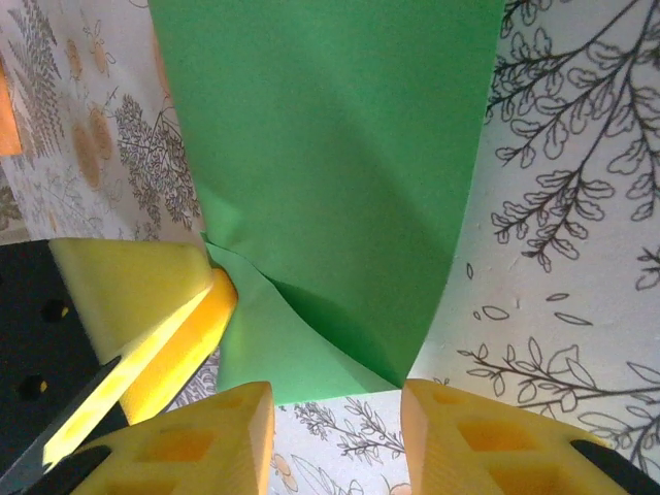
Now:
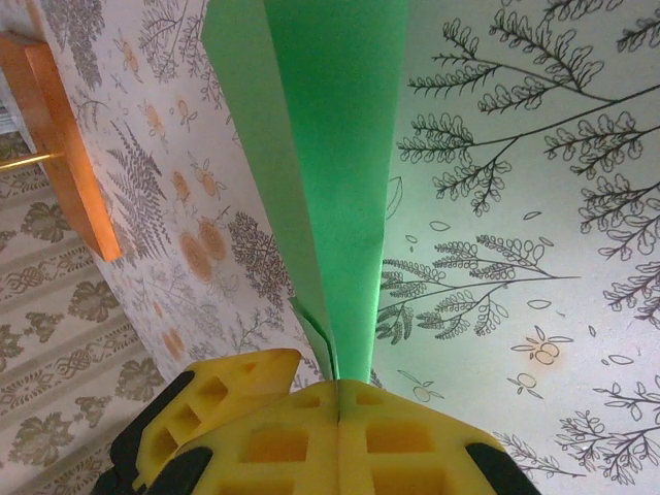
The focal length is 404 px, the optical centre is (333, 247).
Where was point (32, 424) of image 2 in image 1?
out of view
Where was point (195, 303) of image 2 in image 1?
[84, 215]
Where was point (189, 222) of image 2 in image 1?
[80, 109]
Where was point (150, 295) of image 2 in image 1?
[46, 204]
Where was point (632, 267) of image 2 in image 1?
[532, 178]
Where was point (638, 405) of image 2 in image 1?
[503, 376]
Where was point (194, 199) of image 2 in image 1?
[86, 78]
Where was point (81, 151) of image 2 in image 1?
out of view
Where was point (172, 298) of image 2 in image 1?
[65, 208]
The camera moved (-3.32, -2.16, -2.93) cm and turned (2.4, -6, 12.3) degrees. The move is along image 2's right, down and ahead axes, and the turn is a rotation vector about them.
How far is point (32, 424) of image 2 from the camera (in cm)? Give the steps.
In image 1: out of view, so can't triangulate
Estimated depth ≈ 54.1 cm
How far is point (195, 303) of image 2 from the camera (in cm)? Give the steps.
In image 1: (84, 215)
Lens distortion: small
Corrected for the turn = (84, 215) rotated by (-2.4, 6, -12.3) degrees = (139, 280)
Shift in x = 139 - 195 = -56 px
Pixels from centre = 139 - 333 = -194 px
Depth = (focal length · move right - pixels from centre · move ahead) / shift = (404 · (-3.32) - (-194) · (-2.93)) / (-56) = (-1341.28 - 568.42) / (-56) = -1909.7 / (-56) = 34.1 cm
